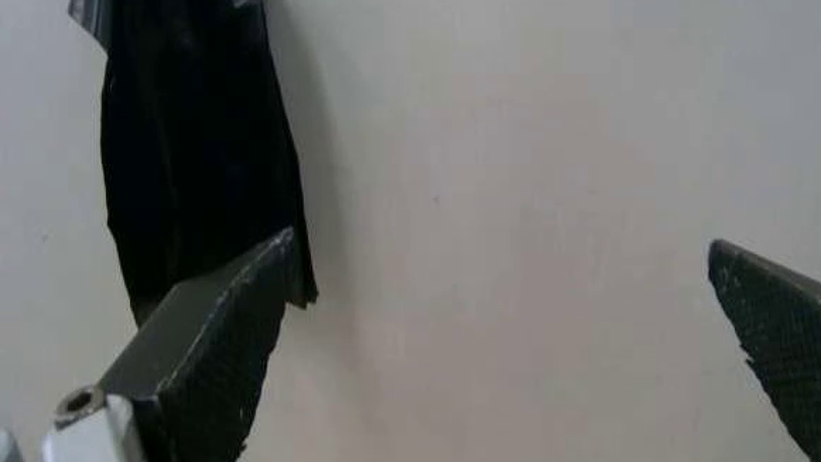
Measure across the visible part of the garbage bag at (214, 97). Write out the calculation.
Real size: about 17.1 cm
Edges: (102, 114), (279, 88)
Size in the image = sqrt((279 - 102)^2 + (114 - 88)^2) = 179 px
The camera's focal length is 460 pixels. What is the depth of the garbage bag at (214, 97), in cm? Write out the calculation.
Distance from the camera = focal length * real size / size in the image = 460 * 17.1 / 179 = 43.9 cm
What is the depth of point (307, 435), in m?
0.604
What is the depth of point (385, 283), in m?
0.549
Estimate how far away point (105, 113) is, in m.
0.435
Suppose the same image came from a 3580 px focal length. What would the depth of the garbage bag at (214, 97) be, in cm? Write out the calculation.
Distance from the camera = focal length * real size / size in the image = 3580 * 17.1 / 179 = 342.0 cm
